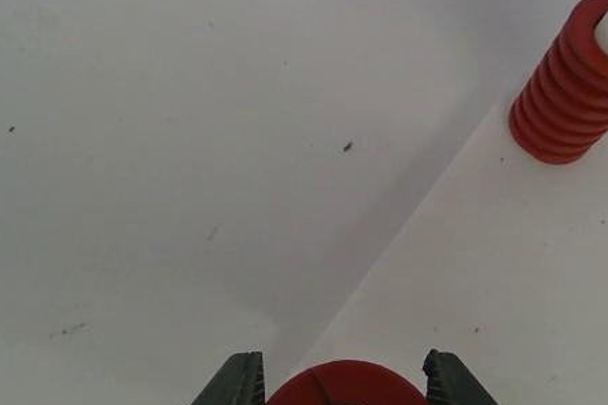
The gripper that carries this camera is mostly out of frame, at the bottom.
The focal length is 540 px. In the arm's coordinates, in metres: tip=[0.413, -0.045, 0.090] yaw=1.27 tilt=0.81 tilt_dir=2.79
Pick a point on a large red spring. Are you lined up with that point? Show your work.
Large red spring: at (579, 91)
Spot straight below the gripper: (348, 389)
Error right in the picture ~ 0.066 m
Error up in the picture ~ 0.077 m
Picture right, in the arm's axes = (cos(yaw), sin(yaw)) = (cos(1.27), sin(1.27)) = (0.296, 0.955)
Picture up, in the arm's axes = (-sin(yaw), cos(yaw)) = (-0.955, 0.296)
Move = error right * picture right + error up * picture up = 0.066 * (0.296, 0.955) + 0.077 * (-0.955, 0.296) = (-0.054, 0.086) m
New position = tip + move = (0.413, -0.045) + (-0.054, 0.086) = (0.359, 0.041) m
Distance to move = sqrt((-0.054)**2 + 0.086**2) = 0.102 m
Lined up (within 0.02 m)? 0.102 >= 0.02, so no
